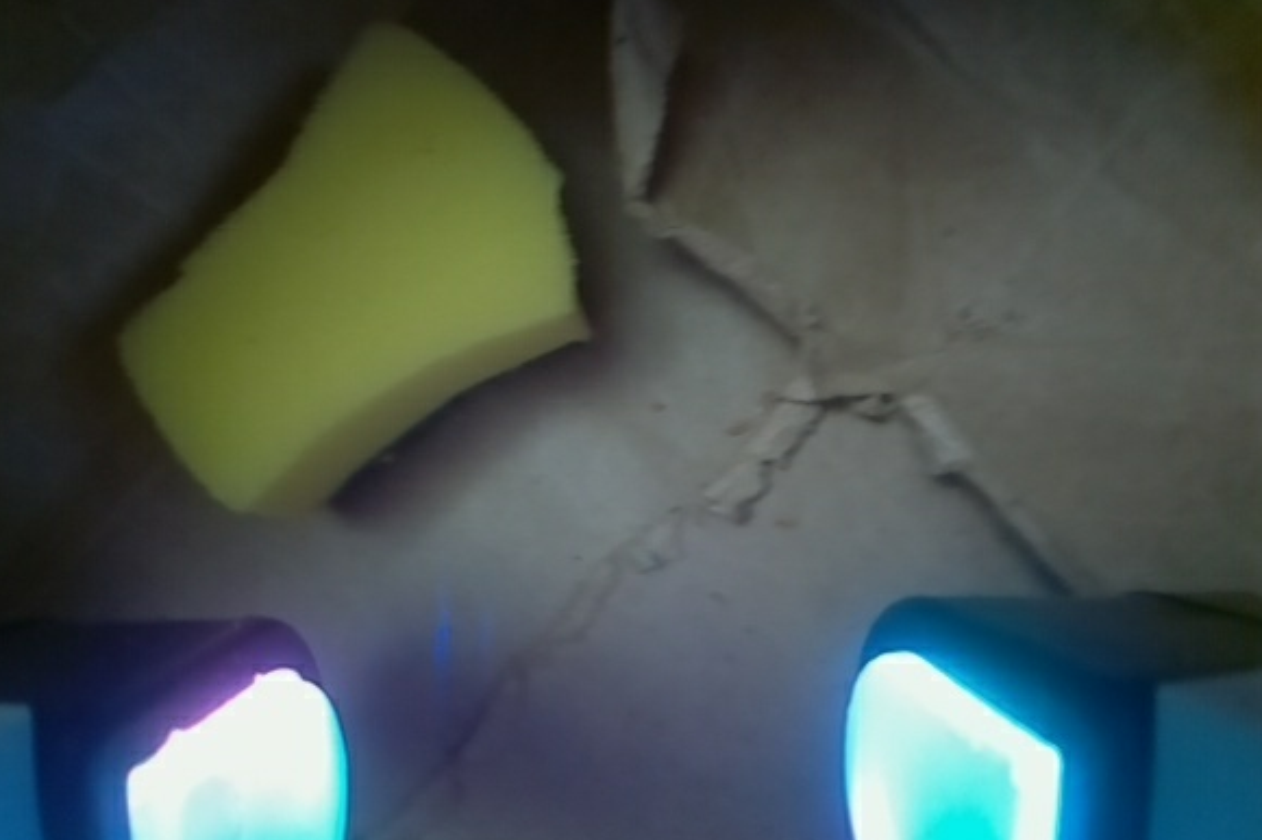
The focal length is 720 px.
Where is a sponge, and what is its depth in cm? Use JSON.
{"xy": [394, 270], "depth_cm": 8.4}
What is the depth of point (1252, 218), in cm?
9.9
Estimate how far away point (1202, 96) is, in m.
0.097
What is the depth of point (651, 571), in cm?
10.4
